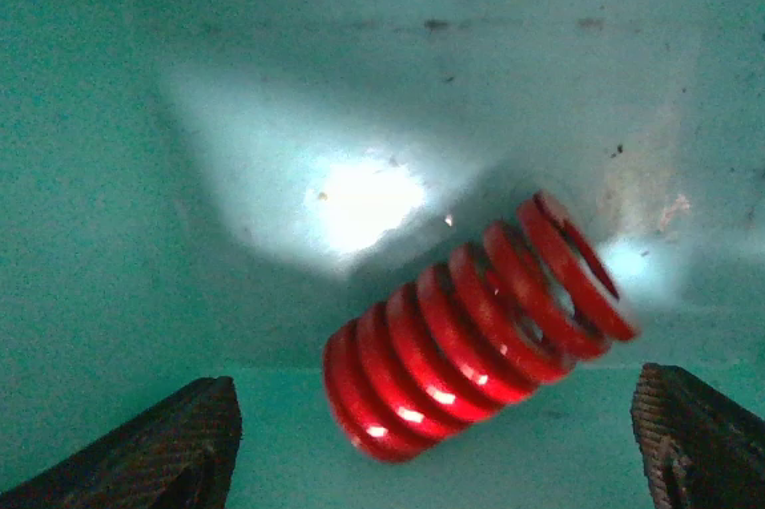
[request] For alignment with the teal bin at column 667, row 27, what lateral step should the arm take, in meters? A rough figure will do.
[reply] right: 0.04 meters
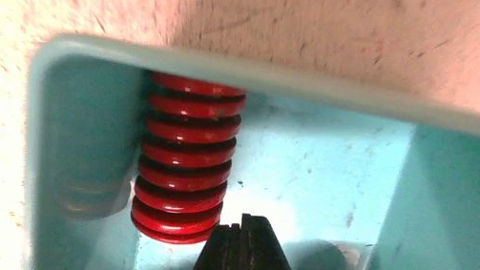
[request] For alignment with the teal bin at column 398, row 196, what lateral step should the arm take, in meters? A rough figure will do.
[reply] right: 0.06 meters
